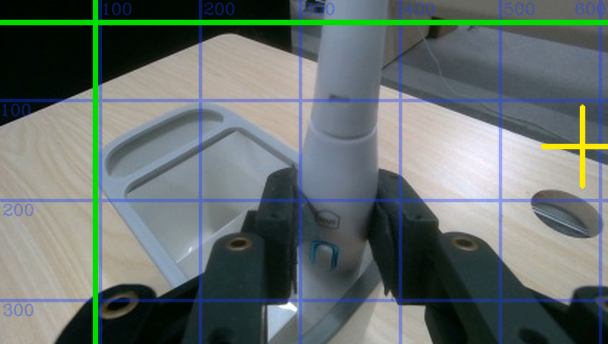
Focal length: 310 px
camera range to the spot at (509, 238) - 24 centimeters.
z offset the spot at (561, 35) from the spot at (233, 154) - 97 centimeters.
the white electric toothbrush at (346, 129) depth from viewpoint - 8 centimeters.
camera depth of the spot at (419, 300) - 8 centimeters.
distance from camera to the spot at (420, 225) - 7 centimeters.
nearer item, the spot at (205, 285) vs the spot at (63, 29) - The spot at (205, 285).
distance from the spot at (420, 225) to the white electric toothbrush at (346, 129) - 3 centimeters.
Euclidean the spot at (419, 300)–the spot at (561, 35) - 154 centimeters.
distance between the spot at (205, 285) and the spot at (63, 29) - 89 centimeters.
